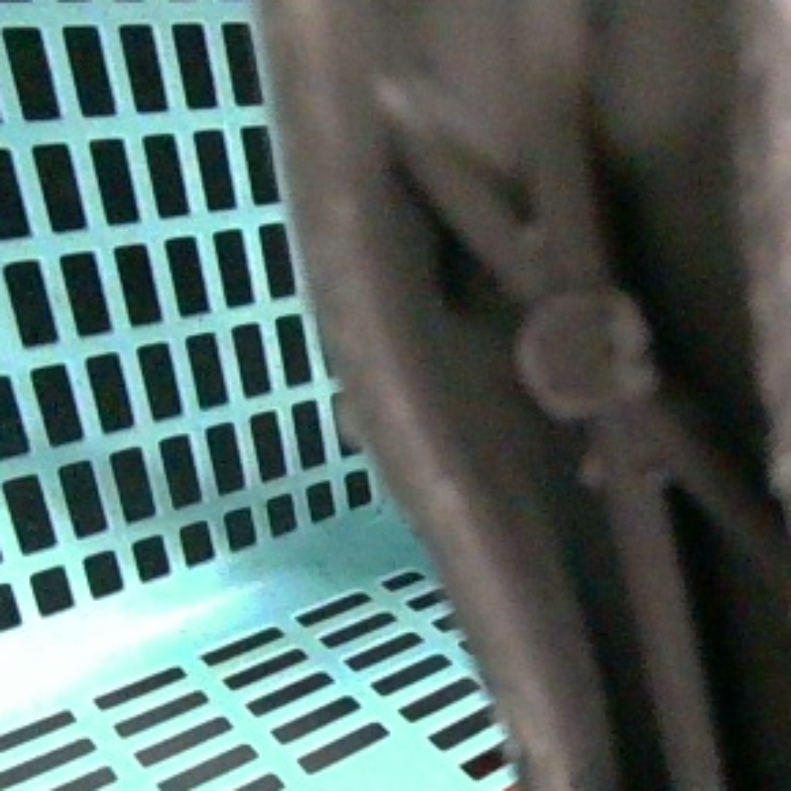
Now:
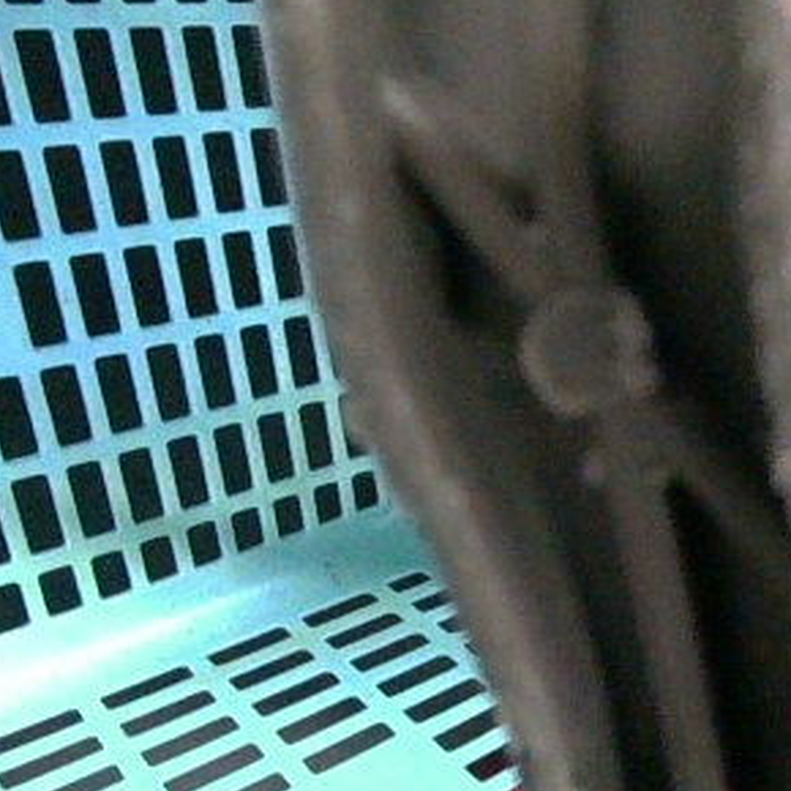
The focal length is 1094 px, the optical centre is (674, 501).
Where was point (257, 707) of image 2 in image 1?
[251, 708]
